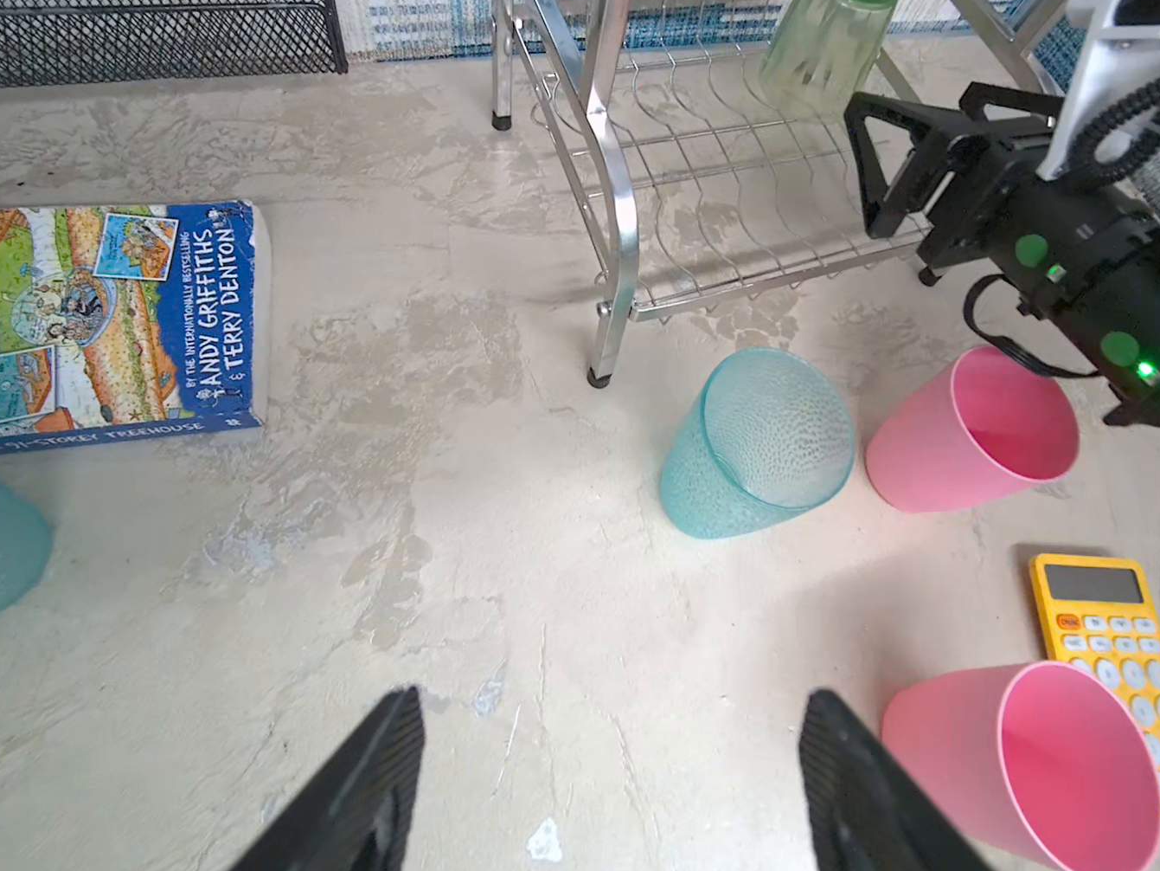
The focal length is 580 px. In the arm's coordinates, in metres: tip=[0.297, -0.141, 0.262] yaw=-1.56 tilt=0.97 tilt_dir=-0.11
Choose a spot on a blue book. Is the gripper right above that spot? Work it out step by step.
Blue book: at (28, 327)
Going straight down, the gripper lands at: (521, 726)
Gap right in the picture ≈ -0.282 m
Gap up in the picture ≈ 0.181 m
Picture right, in the arm's axes = (cos(yaw), sin(yaw)) = (cos(-1.56), sin(-1.56)) = (0.011, -1.000)
Picture up, in the arm's axes = (-sin(yaw), cos(yaw)) = (1.000, 0.011)
Move = gap right × picture right + gap up × picture up = -0.282 × (0.011, -1.000) + 0.181 × (1.000, 0.011) = (0.178, 0.284) m
Target = tip + move = (0.297, -0.141) + (0.178, 0.284) = (0.475, 0.143) m
Distance to move = √(0.178² + 0.284²) = 0.335 m
Lined up (within 0.02 m)? 0.335 ≥ 0.02, so no
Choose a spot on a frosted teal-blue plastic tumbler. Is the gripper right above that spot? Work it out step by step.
Frosted teal-blue plastic tumbler: at (760, 461)
Going straight down, the gripper lands at: (521, 726)
Gap right in the picture ≈ 0.097 m
Gap up in the picture ≈ 0.100 m
Picture right, in the arm's axes = (cos(yaw), sin(yaw)) = (cos(-1.56), sin(-1.56)) = (0.011, -1.000)
Picture up, in the arm's axes = (-sin(yaw), cos(yaw)) = (1.000, 0.011)
Move = gap right × picture right + gap up × picture up = 0.097 × (0.011, -1.000) + 0.100 × (1.000, 0.011) = (0.101, -0.096) m
Target = tip + move = (0.297, -0.141) + (0.101, -0.096) = (0.398, -0.237) m
Distance to move = √(0.101² + (-0.096)²) = 0.139 m
Lined up (within 0.02 m)? 0.139 ≥ 0.02, so no
